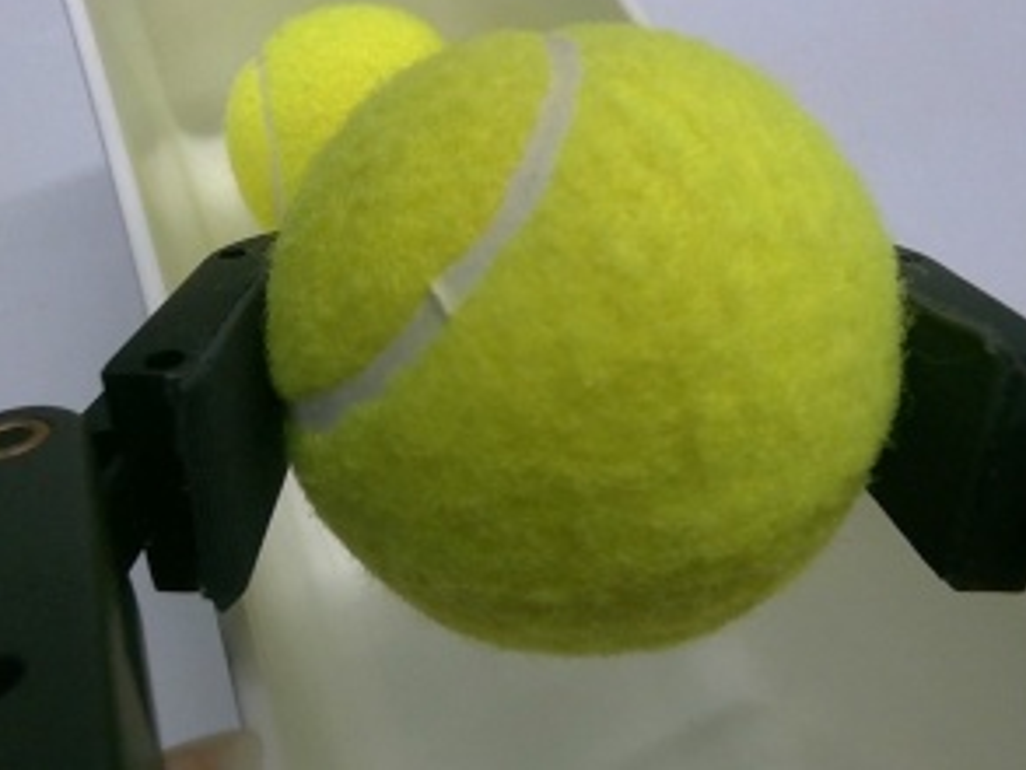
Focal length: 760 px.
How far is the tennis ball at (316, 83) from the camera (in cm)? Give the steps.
Actual size ≈ 5.3 cm
Edge pixels: (236, 171), (385, 9)
Size in pixels = sqrt((385 - 236)^2 + (171 - 9)^2) = 220 px
Distance = focal length * actual size / size in pixels = 760 * 5.3 / 220 = 18.3 cm
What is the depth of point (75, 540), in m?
0.060
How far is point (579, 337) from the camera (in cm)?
6.3
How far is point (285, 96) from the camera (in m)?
0.173
